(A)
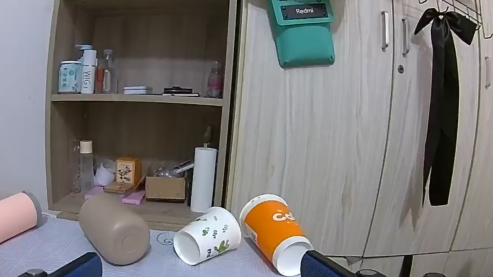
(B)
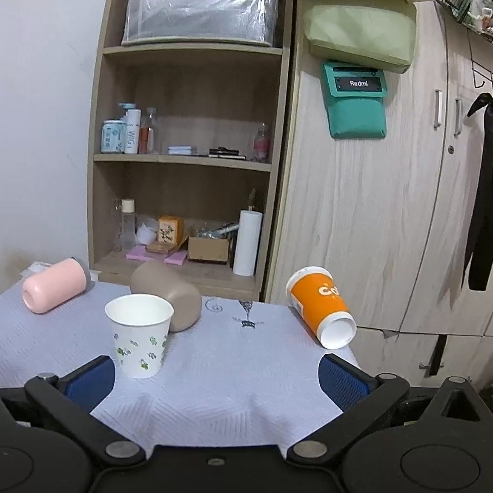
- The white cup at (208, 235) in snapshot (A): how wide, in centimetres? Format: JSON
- {"answer_cm": 6}
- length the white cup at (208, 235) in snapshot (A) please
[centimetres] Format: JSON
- {"answer_cm": 10}
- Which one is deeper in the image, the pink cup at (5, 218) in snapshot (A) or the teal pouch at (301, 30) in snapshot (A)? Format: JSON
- {"answer": "teal pouch"}
